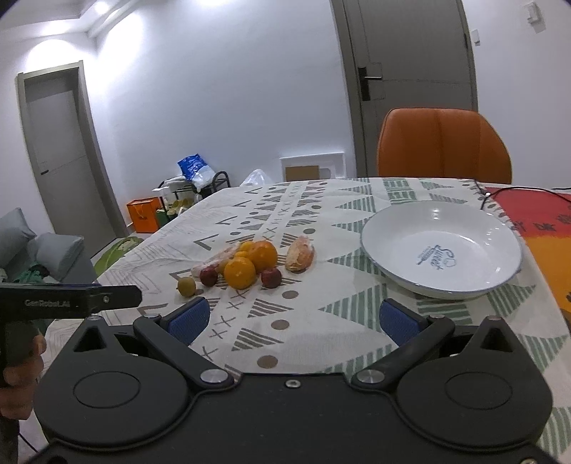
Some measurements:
Q1. Pick the farther one: the point at (355, 25) or the point at (425, 241). Answer in a sentence.
A1. The point at (355, 25) is farther.

Q2. Is the point at (335, 54) more in the foreground than the point at (160, 122)? Write 1 for yes and 0 for no.
A2. 1

Q3. How much further away from here is the point at (85, 148) than the point at (290, 78) in m? Tell me briefly.
A3. Roughly 0.46 m farther from the camera.

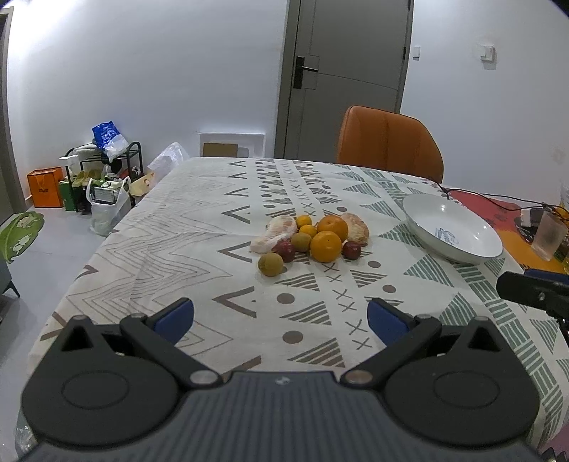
Q4. Pick the farther one: the point at (364, 257) or the point at (131, 46). Answer in a sentence.
A4. The point at (131, 46) is farther.

Q5. Is the point at (438, 279) more in the foreground than the point at (233, 102)? Write 1 for yes and 0 for no.
A5. 1

Q6. How much further away from here is the point at (195, 71) than the point at (355, 262) in m? Tell me briefly.
A6. Roughly 1.11 m farther from the camera.

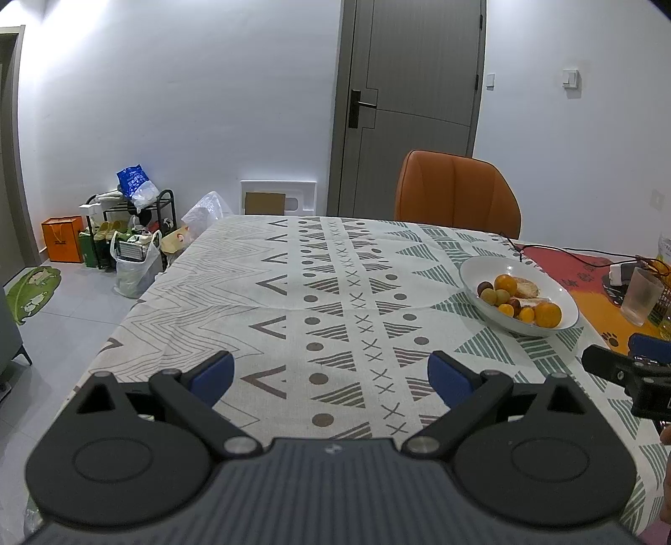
Q7. Pick the farther one: the point at (379, 386) or the point at (483, 40). Answer in a sentence.
A7. The point at (483, 40) is farther.

Q8. Is the point at (239, 81) more in the foreground than the point at (232, 198)? Write 1 for yes and 0 for no.
A8. 1

Q9. How much further away from here is the point at (135, 283) than the point at (549, 225) in m? Tell me briefly.
A9. Roughly 0.43 m farther from the camera.

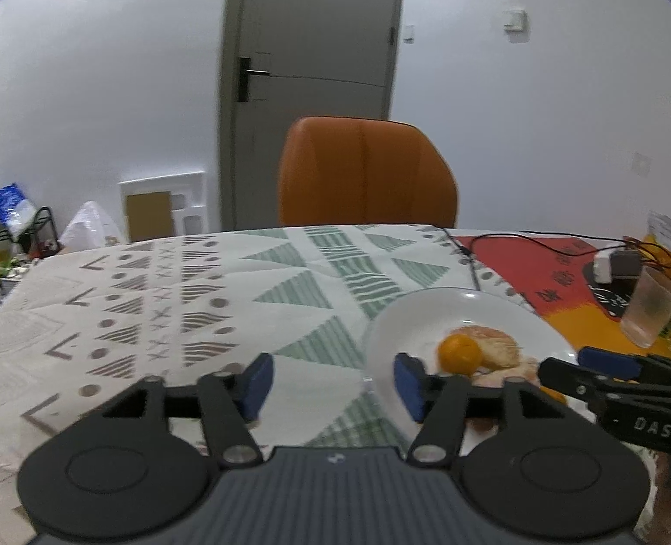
Q10. Pick the farther one: the point at (439, 309) or the point at (242, 261). Answer in a sentence.
A10. The point at (242, 261) is farther.

Q11. Is the point at (593, 321) more in the foreground than the point at (271, 226)? Write 1 for yes and 0 for no.
A11. 1

